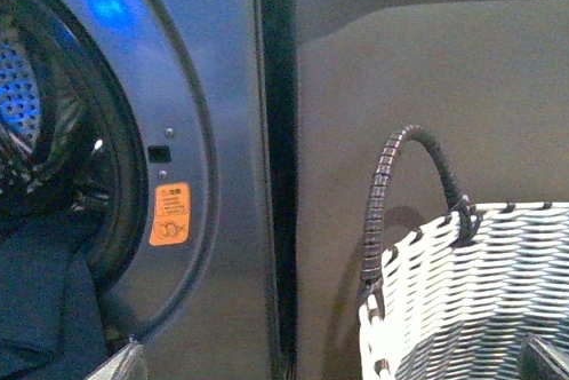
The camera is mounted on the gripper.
**Which way, and how far, should the hand shift sideways to be centered on the dark handle located at column 410, row 185 in cm? No need to be exact. Just the number. Count left as positive.**
-11

**Looking down the gripper's axis, how far ahead of the tips is the machine located at column 227, row 140 in cm? No need to be exact. Just the number.**
29

**how far sideways is the grey-and-white woven basket located at column 467, row 311 from the tool tip
(Unit: cm) No need to be exact. Just the number. Count left as positive.**
-16

**Quick one: fingertip distance to the clothes located at column 9, row 323 in cm? No need to be exact. Just the number.**
44

**How far must you still advance to be level with the grey-and-white woven basket located at column 467, row 311 in cm? No need to be exact. Just the number.**
26

**is the gripper right of the machine located at column 227, row 140**
yes

